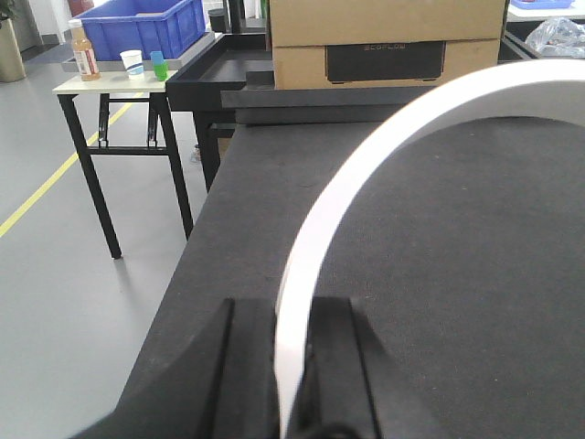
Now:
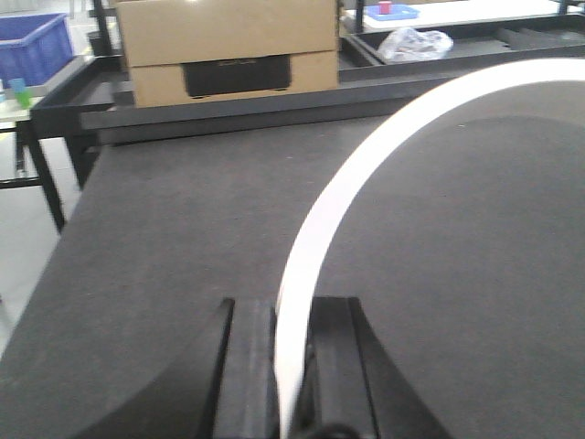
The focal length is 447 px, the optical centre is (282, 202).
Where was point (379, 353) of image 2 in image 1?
on the gripper
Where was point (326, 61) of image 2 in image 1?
[486, 51]
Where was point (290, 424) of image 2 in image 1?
moved
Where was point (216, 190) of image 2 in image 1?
hidden
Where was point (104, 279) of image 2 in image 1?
[245, 266]
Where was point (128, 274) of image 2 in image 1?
[269, 264]
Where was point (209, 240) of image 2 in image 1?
[351, 240]
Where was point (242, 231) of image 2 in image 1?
[387, 234]
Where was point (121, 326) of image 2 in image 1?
hidden
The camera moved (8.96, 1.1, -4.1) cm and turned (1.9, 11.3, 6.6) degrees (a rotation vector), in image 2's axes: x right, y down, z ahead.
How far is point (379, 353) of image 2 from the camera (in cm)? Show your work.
Same point in image 1: it moves with the camera, so can't triangulate
Depth ≈ 8.8 cm
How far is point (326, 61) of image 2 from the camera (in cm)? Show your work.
Same point in image 1: (486, 51)
Lens distortion: small
Corrected for the turn = (486, 51) rotated by (-1.9, -11.3, -6.6) degrees = (370, 60)
Shift in x = 370 - 326 = 44 px
Pixels from centre = 370 - 282 = 88 px
Depth = (focal length * move right - pixels from centre * move ahead) / shift = (447 * 8.96 - 88 * (-4.1)) / 44 = (4005.12 - (-360.8)) / 44 = 4365.92 / 44 = 99.2 cm
